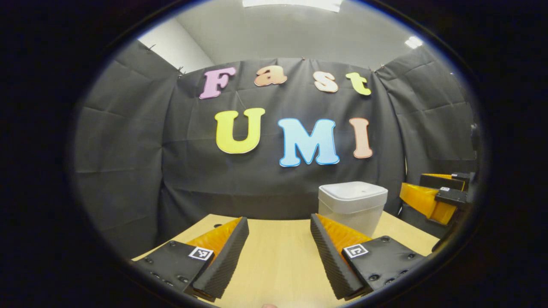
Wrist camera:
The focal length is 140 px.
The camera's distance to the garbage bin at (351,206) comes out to 13.3 inches.
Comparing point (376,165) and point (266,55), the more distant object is point (266,55).
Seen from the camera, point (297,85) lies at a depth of 37.0 inches.
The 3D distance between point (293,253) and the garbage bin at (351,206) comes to 13.3 inches.
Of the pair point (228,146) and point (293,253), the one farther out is point (228,146).
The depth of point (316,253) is 16.3 inches.
